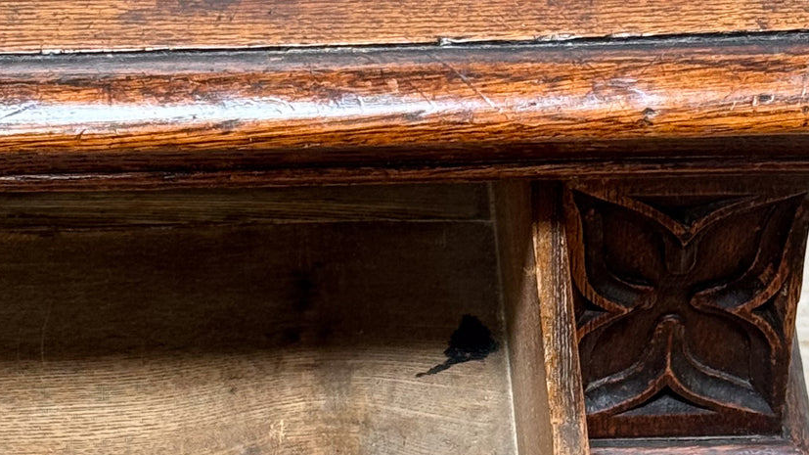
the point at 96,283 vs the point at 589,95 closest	The point at 589,95.
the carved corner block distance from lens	99.5 centimetres.
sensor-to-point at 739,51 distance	90.5 centimetres.
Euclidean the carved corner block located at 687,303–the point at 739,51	11.8 centimetres.
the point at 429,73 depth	89.8 centimetres.
